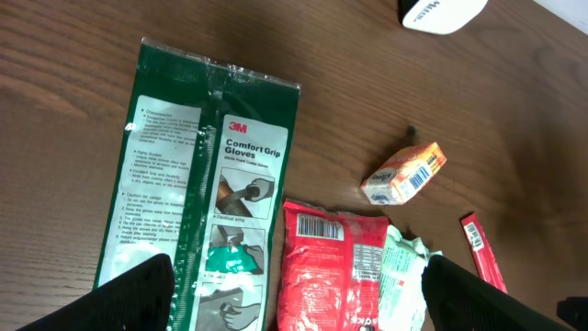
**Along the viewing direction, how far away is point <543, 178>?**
438 millimetres.

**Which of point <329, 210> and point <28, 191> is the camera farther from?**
Point <329, 210>.

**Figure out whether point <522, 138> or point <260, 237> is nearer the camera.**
Point <260, 237>.

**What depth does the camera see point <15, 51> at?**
220 millimetres.

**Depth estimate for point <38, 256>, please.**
215 millimetres.

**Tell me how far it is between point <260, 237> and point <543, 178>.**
437 millimetres.

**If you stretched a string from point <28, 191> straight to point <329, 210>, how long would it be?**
248 millimetres.

